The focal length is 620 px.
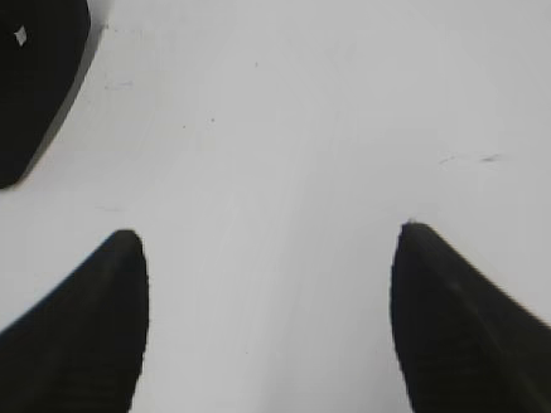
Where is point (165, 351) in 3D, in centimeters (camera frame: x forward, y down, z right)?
(34.3, 7.8, -5.9)

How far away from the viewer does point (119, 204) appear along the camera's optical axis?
0.387 metres

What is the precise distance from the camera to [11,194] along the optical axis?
0.391 metres

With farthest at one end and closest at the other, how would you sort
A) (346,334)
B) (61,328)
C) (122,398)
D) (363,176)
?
(363,176), (346,334), (122,398), (61,328)

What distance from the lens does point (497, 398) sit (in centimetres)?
7.5

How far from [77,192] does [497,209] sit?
0.261 m

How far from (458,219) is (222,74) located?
18.9 centimetres

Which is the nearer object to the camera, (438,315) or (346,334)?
(438,315)

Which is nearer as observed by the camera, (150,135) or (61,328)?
(61,328)

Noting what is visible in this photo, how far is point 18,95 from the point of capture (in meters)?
0.377

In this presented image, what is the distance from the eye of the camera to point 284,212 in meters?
0.382

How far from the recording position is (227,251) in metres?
0.371

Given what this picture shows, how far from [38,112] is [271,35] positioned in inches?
6.83

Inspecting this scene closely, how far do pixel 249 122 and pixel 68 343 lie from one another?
34.2 centimetres

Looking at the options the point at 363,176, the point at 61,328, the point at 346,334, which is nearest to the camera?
the point at 61,328

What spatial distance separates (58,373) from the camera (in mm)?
76

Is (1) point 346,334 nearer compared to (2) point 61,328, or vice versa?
(2) point 61,328

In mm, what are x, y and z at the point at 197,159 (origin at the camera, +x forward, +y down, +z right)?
(402, -31, -51)

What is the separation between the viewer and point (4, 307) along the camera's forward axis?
0.357 meters

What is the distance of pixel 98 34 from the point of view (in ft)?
1.496

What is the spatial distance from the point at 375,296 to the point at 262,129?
0.439 ft

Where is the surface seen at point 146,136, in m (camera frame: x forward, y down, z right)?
(0.411, -0.047, -0.086)

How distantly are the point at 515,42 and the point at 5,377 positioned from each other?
0.448 metres
